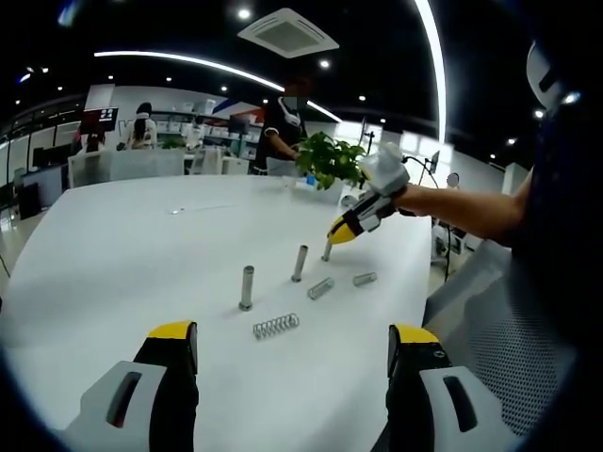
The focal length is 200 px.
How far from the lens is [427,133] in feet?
12.431

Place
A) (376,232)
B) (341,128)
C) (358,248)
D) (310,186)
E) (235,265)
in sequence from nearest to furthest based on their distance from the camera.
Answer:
(235,265) < (358,248) < (376,232) < (310,186) < (341,128)

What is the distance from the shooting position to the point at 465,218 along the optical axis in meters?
0.257

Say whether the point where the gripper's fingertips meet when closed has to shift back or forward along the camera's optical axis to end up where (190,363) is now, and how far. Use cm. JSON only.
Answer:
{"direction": "back", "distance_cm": 5.2}

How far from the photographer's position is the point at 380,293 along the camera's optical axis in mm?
308

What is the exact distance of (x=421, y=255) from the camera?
0.523 meters

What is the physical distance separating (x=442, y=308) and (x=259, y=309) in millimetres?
305

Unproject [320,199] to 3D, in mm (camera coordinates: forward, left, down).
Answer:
(956, -111, -165)

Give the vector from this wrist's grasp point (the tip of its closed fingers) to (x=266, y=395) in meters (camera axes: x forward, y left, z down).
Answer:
(0.010, 0.030, 0.080)

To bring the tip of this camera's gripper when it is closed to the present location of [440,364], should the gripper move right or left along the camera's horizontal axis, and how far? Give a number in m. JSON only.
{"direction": "right", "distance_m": 0.058}

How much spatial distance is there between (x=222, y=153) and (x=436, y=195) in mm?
2938

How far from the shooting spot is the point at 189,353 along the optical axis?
2.66 inches

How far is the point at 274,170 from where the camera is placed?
147.9 centimetres

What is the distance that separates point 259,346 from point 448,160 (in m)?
5.518

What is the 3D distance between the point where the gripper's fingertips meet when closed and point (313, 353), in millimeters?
94

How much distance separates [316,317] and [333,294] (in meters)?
0.063

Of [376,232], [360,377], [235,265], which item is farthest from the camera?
[376,232]

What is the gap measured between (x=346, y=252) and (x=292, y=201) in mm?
413

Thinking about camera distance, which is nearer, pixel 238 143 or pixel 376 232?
pixel 376 232

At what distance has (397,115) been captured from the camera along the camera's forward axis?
12.468 feet

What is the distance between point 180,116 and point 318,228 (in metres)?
4.832

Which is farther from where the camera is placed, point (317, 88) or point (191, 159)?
point (317, 88)

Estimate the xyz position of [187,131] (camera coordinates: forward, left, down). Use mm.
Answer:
(2790, 1936, -1793)

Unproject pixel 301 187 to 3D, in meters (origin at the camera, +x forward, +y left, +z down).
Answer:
(1.186, -0.019, -0.274)

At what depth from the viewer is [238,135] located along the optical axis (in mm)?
3842

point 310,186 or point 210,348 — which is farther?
point 310,186

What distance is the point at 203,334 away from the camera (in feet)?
0.558
